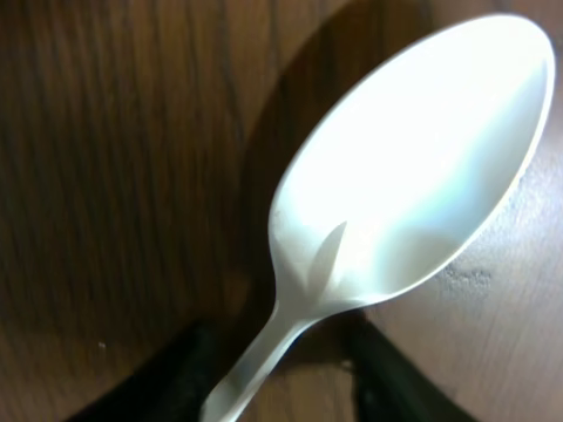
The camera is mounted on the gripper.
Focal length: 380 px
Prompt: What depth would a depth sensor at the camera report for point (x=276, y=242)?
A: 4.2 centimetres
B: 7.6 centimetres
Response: B

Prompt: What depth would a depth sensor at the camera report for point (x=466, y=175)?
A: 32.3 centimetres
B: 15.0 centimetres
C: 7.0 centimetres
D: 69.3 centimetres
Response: C

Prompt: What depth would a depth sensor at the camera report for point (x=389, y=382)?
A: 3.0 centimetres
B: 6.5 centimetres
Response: B

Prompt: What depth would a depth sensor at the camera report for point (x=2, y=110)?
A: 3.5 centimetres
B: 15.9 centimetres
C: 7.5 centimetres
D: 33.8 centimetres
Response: C

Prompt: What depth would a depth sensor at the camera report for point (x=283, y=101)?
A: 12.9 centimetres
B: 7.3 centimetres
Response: B

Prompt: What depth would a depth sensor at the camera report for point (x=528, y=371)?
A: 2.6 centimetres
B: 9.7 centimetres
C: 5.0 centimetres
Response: B

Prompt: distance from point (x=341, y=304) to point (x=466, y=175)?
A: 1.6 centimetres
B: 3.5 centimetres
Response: B

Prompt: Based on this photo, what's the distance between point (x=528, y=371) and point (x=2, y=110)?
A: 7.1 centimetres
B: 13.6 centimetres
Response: B

